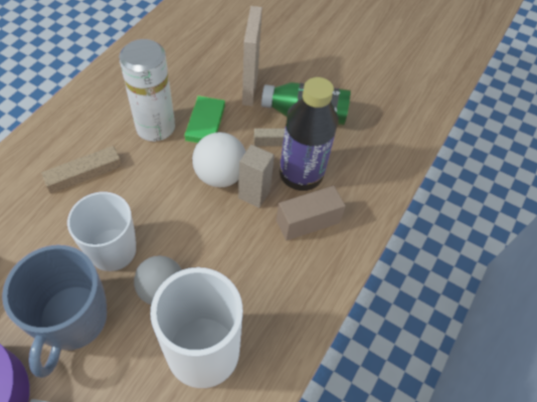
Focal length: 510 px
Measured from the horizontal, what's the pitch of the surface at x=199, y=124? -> Roughly 0°
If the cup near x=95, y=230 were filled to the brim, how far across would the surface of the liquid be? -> Roughly 6.3 centimetres
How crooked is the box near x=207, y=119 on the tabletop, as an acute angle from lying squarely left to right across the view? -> Roughly 80°
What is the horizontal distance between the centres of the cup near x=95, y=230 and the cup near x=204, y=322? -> Roughly 16.0 centimetres
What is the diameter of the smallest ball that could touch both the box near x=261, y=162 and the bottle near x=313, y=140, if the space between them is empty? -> Roughly 2.3 centimetres
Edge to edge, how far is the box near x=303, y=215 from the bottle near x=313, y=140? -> Roughly 2.6 centimetres
